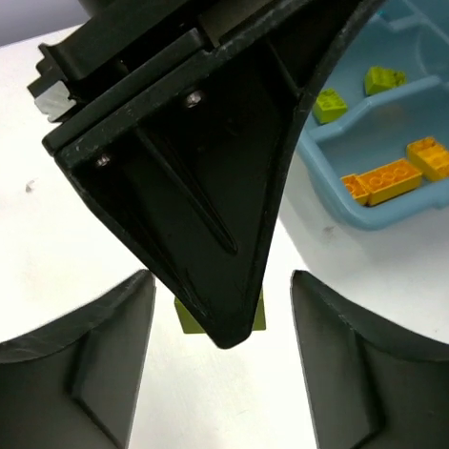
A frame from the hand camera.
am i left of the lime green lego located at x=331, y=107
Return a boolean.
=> true
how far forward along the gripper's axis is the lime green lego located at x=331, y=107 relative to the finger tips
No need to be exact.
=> 33 centimetres
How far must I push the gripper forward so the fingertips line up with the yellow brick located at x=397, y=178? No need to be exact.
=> 23 centimetres
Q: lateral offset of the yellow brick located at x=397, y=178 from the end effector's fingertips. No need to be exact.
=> right: 19 centimetres
